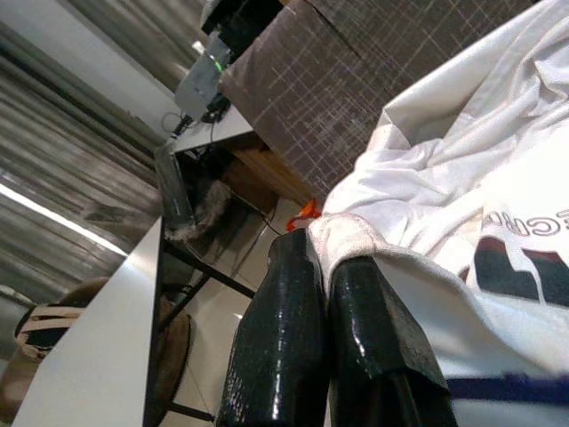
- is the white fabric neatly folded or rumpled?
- Rumpled, with loose folds.
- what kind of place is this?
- It's an indoor room with silvery-grey curtains, a white table and a tiled floor.
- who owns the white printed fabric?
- Can't tell from the photo.
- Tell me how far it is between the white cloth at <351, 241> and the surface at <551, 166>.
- Approx. 26.8 cm
